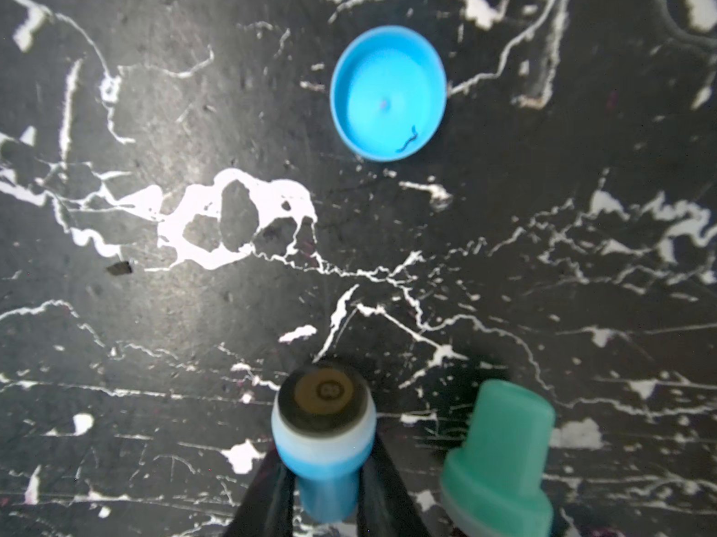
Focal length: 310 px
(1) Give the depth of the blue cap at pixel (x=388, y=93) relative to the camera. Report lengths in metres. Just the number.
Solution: 0.075
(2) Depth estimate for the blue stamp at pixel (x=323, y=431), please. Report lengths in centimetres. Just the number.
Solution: 7.0
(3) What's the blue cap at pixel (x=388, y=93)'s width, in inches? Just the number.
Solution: 1.1
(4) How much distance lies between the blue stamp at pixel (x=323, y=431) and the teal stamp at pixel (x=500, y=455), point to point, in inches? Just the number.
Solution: 1.8
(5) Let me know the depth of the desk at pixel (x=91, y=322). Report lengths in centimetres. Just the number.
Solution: 9.0
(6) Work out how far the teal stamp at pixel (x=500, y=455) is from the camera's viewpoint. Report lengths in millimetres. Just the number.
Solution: 78
